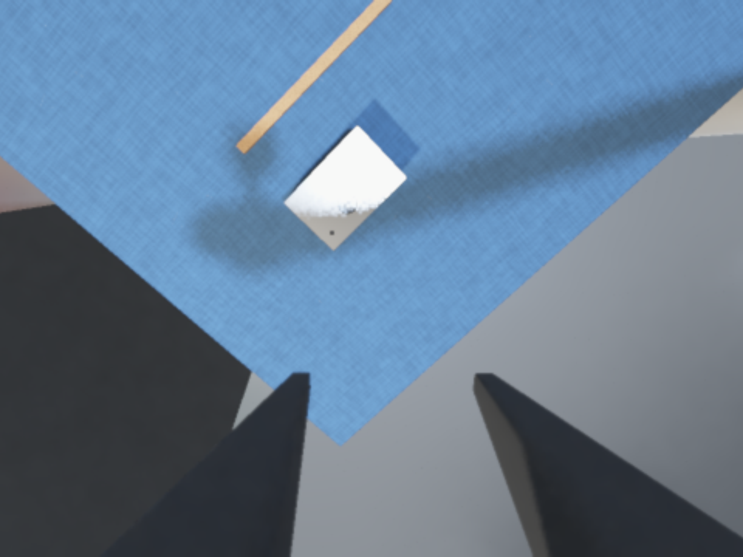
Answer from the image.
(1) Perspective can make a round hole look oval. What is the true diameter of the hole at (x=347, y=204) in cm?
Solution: Around 1.7 cm.
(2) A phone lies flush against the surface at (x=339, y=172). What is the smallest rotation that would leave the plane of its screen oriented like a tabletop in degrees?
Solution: Around 0°.
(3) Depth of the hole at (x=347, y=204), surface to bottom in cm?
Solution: Around 0.8 cm.
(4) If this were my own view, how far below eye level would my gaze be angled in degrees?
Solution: Around 74°.
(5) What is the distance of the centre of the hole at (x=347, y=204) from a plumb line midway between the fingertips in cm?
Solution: Around 1.5 cm.
